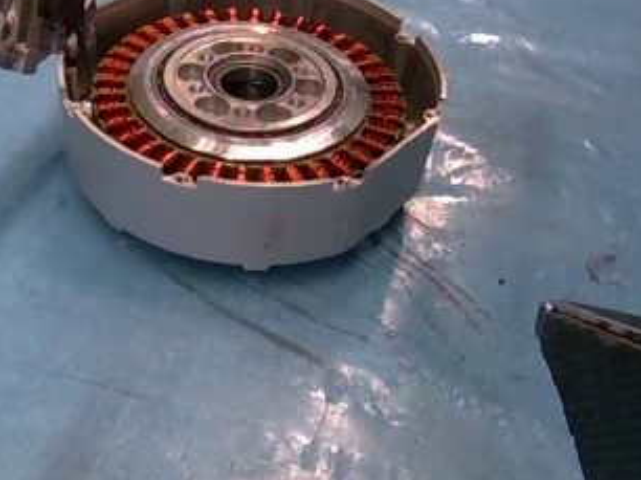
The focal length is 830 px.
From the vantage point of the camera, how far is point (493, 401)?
0.173 m

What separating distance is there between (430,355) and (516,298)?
2.9 cm

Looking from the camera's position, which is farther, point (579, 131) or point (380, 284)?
point (579, 131)

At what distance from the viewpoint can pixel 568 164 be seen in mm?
240

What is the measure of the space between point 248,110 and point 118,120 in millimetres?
30

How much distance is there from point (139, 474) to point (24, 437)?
0.077 ft

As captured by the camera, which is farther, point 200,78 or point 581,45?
point 581,45

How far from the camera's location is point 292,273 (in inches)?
7.60

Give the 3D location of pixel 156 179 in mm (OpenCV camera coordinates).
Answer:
(-34, -13, 170)

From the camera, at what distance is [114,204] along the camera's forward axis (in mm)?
182

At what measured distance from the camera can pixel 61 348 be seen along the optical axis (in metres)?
0.167

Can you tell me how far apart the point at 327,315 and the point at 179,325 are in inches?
1.29

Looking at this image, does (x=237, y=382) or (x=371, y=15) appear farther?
(x=371, y=15)

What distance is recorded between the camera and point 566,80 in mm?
275

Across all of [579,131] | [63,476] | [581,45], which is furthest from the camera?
[581,45]

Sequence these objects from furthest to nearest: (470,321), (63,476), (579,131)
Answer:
1. (579,131)
2. (470,321)
3. (63,476)

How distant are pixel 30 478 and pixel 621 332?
104mm

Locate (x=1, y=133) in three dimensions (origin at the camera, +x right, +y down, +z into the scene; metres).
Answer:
(-0.089, -0.030, 0.220)

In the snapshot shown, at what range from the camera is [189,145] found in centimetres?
18.3

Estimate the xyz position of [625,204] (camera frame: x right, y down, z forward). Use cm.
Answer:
(7.9, -0.9, 23.0)

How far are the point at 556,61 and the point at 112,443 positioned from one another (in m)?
0.199

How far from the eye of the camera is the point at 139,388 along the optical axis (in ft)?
0.532

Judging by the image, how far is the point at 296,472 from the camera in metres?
0.153
